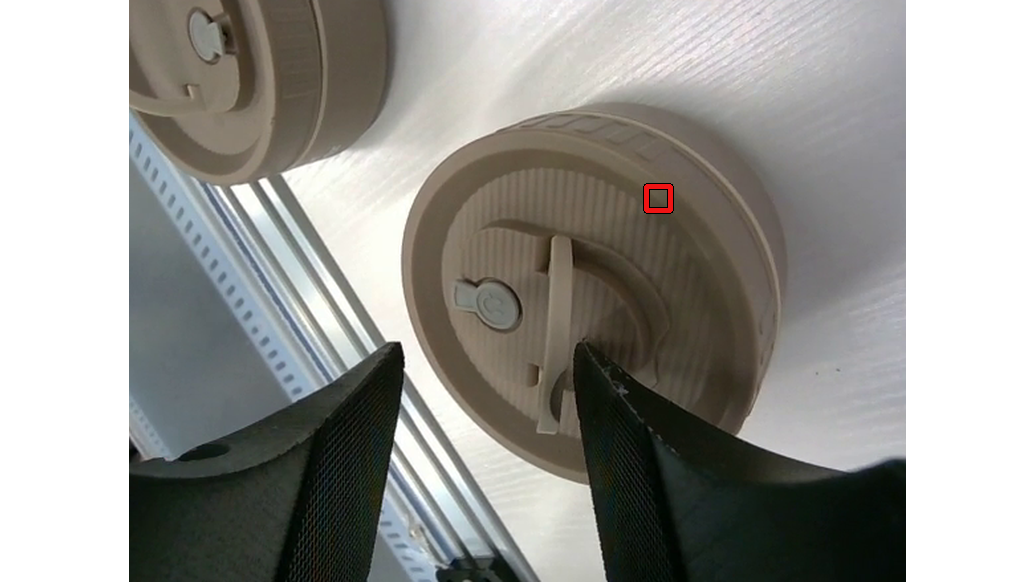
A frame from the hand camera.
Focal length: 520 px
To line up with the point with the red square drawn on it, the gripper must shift right.
